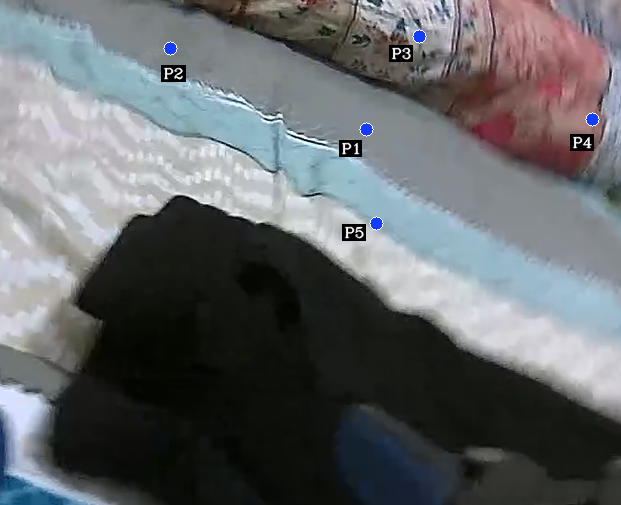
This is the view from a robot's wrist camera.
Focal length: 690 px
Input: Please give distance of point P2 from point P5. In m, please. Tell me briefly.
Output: ~0.237m
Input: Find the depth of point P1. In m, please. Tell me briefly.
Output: Point P1 sits about 0.660m away.
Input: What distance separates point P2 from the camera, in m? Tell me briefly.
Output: Looks like 0.581m.
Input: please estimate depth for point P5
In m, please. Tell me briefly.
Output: 0.534m.
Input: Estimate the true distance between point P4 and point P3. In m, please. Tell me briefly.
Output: About 0.284m.
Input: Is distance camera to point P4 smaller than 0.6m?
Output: No.
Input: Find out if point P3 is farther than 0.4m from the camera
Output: Yes.
